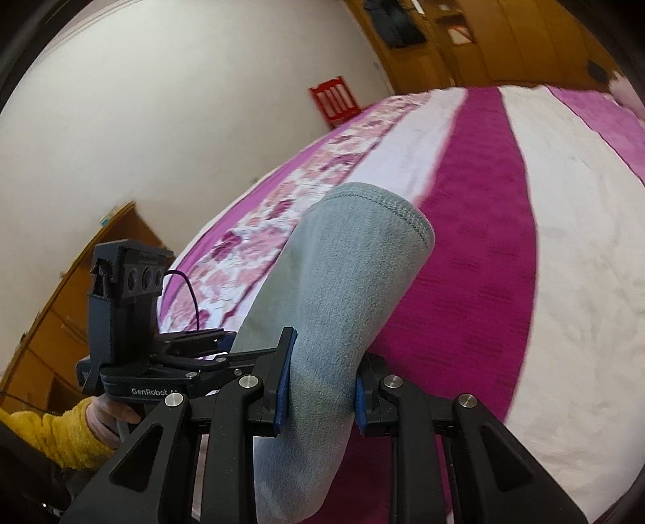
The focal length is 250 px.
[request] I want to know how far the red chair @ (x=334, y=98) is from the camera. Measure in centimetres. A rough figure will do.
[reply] Roughly 198 cm from the viewpoint.
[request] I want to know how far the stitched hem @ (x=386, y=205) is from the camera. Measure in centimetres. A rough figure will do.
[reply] Roughly 9 cm from the viewpoint.
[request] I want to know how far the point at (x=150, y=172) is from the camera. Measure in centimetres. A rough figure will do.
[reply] Roughly 124 cm from the viewpoint.
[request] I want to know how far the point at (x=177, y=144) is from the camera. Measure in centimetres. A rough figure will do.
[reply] Roughly 133 cm from the viewpoint.
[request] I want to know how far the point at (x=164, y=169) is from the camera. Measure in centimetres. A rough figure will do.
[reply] Roughly 131 cm from the viewpoint.
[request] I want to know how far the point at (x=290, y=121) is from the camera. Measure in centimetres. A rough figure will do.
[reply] Roughly 189 cm from the viewpoint.
